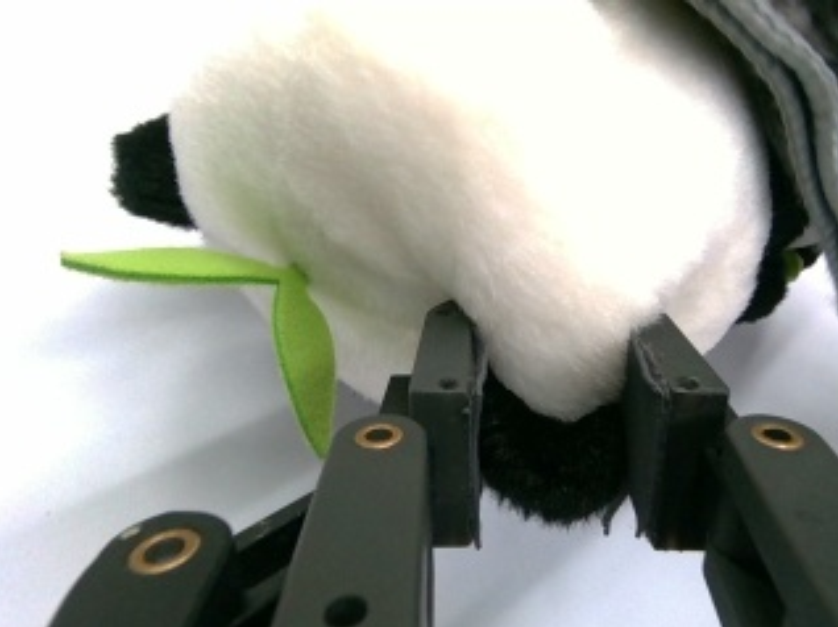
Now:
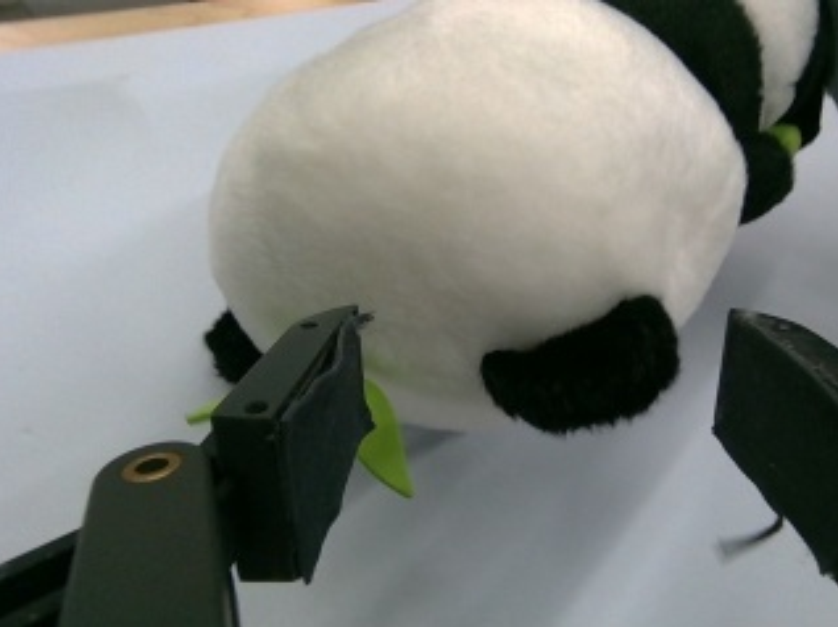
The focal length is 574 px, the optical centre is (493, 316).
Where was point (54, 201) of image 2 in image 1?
out of view
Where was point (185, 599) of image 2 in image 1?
on the gripper
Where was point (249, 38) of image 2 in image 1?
out of view
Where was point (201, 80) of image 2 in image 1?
out of view
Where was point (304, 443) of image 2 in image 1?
on the gripper
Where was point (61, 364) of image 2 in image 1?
out of view
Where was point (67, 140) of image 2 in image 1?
out of view
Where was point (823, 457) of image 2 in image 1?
on the gripper
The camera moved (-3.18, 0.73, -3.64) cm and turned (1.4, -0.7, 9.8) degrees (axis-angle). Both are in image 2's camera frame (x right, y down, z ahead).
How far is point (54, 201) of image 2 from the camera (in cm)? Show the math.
Same point in image 1: out of view, so can't triangulate
Depth by eye: about 20.4 cm
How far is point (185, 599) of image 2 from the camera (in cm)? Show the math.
Same point in image 1: it moves with the camera, so can't triangulate
Depth by eye: about 4.8 cm
